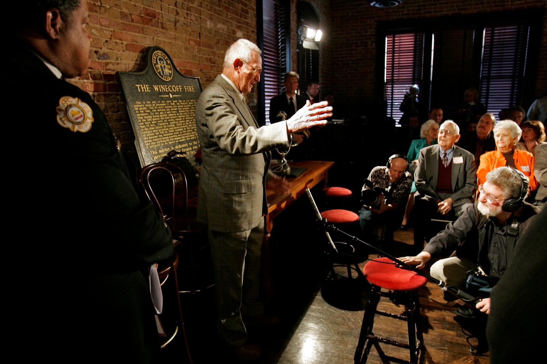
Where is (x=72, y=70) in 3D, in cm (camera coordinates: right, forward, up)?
(-53, 90, 30)

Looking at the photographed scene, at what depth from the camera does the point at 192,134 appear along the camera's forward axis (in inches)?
127

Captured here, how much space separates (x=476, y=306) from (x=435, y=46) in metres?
7.43

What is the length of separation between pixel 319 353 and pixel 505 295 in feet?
6.29

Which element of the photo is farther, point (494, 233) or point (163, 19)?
point (163, 19)

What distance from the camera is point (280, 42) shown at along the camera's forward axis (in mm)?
5898

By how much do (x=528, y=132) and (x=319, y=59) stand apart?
15.8 ft

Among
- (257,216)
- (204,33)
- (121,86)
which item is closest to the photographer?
(257,216)

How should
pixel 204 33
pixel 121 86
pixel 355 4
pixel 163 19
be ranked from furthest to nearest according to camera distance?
1. pixel 355 4
2. pixel 204 33
3. pixel 163 19
4. pixel 121 86

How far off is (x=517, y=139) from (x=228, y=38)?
3.34 meters

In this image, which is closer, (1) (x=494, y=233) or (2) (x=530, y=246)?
(2) (x=530, y=246)

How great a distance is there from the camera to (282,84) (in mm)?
5938

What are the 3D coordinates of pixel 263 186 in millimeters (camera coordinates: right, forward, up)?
(-60, 2014, -27)

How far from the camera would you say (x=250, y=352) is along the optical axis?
2029mm

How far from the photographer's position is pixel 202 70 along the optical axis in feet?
11.8

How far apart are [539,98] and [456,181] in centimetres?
474

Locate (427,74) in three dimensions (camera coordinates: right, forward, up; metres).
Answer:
(3.57, 7.83, 2.48)

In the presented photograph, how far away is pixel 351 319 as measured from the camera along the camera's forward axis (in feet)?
8.14

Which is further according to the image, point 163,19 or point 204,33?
point 204,33

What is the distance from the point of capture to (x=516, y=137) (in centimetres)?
339

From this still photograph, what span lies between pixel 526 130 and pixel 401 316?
3064 millimetres

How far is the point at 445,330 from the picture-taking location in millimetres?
2357

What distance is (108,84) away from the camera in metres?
2.51
